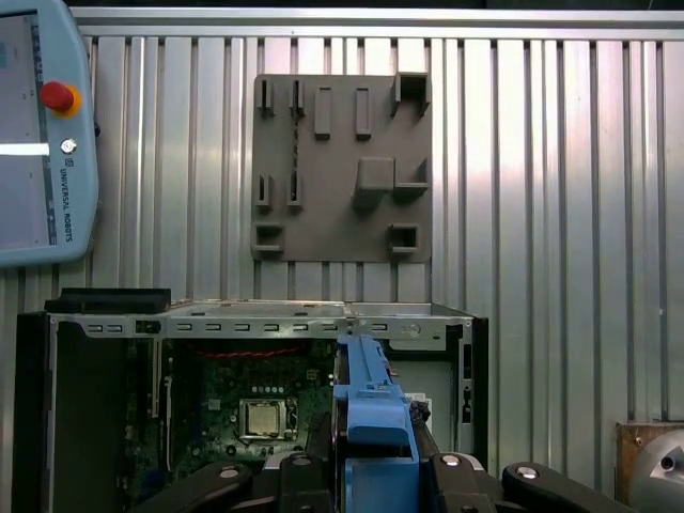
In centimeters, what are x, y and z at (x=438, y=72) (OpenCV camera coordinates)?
(11.5, -22.5, 49.9)

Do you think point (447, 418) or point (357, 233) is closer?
point (447, 418)

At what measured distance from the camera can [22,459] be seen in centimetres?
31.5

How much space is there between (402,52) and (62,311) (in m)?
0.444

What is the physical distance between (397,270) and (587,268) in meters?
0.224

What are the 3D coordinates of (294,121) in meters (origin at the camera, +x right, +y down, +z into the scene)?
(-0.054, -0.159, 0.480)

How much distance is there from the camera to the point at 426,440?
13.2cm

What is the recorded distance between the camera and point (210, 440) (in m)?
0.469

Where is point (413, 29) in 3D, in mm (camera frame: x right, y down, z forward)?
(84, -277, 500)

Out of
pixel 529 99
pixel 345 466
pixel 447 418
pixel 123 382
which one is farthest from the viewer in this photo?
pixel 529 99

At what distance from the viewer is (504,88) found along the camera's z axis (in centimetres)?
49.9

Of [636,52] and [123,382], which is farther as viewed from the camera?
[636,52]

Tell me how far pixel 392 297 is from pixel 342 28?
32.4 centimetres

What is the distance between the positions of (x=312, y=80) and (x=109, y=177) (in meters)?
0.263

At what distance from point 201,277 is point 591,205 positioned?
0.464 metres

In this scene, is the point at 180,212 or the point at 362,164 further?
the point at 180,212

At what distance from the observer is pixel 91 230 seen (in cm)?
46.2

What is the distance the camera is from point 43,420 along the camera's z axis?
31.9cm

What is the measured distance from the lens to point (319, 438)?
130 millimetres

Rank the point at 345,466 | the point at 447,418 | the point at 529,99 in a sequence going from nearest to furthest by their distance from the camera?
the point at 345,466, the point at 447,418, the point at 529,99

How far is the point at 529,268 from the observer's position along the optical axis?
1.613 feet

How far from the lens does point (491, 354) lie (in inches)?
19.24

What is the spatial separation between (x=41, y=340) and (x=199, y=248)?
197 mm
